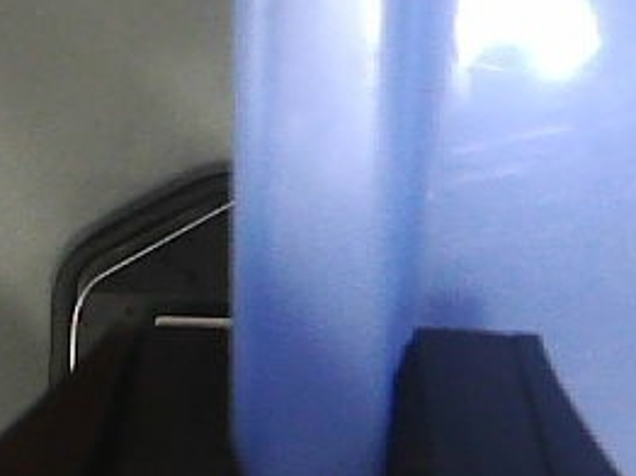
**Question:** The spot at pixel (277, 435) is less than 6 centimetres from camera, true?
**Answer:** no

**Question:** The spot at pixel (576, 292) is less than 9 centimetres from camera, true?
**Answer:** no

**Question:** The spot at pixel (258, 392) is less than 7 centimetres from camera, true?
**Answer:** no

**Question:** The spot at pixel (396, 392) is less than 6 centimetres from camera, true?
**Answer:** no

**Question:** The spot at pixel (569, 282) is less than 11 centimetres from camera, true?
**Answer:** no

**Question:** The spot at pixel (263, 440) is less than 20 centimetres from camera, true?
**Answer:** yes

